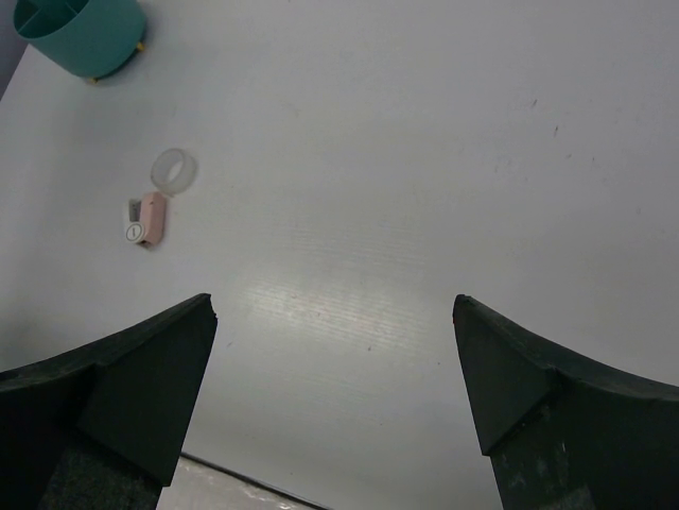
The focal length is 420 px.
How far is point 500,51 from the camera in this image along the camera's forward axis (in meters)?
0.426

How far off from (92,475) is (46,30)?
67.2 centimetres

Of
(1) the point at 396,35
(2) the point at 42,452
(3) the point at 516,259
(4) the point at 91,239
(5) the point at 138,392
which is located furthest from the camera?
(4) the point at 91,239

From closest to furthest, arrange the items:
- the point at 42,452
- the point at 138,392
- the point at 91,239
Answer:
the point at 42,452, the point at 138,392, the point at 91,239

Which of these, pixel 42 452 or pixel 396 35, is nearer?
pixel 42 452

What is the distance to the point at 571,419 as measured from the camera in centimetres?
7.1

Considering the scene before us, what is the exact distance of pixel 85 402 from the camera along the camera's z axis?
0.255ft

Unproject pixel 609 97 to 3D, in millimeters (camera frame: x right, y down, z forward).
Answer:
(240, -142, 379)

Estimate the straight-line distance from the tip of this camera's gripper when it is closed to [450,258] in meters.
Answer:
0.251

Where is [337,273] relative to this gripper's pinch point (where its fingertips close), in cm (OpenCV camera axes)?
(-0.5, 0.2, 25.9)

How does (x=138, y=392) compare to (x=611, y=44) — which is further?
(x=611, y=44)

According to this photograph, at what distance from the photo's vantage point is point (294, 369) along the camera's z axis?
1.291 ft

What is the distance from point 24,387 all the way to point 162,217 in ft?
1.500

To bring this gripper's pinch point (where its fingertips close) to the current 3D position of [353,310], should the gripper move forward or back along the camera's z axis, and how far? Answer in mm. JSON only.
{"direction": "forward", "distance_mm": 243}

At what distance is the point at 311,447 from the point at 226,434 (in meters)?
0.088

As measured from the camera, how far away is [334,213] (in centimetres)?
42.8

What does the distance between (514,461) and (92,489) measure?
0.090 metres

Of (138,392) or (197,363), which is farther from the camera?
(197,363)

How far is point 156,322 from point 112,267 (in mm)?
448

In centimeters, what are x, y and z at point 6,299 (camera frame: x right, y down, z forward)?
(-44.4, 6.1, 53.4)

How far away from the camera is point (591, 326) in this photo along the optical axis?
33.0 cm

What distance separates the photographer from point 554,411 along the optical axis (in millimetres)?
78

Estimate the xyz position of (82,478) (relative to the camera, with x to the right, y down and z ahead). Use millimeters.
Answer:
(-50, 43, 77)

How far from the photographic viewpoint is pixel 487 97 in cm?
41.5

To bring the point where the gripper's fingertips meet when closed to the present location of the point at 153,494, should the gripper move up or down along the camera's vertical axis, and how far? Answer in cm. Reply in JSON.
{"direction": "down", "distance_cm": 4.2}

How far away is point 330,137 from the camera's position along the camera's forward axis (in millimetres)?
457

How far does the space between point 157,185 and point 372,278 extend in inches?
11.82
